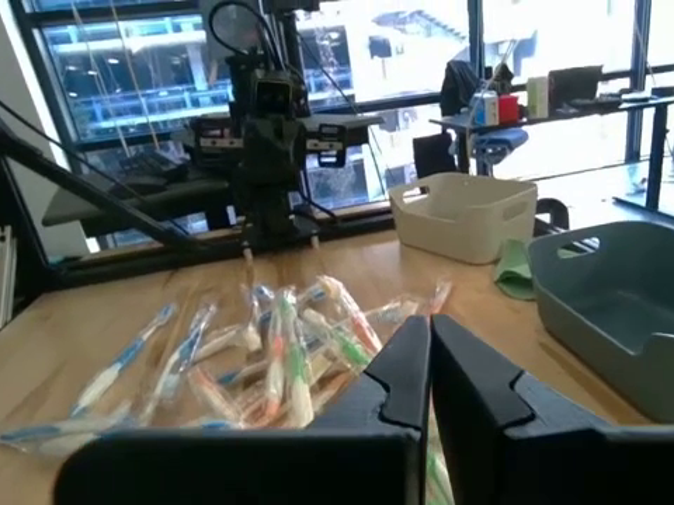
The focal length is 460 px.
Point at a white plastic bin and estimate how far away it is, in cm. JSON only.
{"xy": [473, 211], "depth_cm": 56.3}
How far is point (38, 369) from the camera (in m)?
0.467
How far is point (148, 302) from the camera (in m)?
0.599
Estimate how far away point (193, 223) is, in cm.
100.4
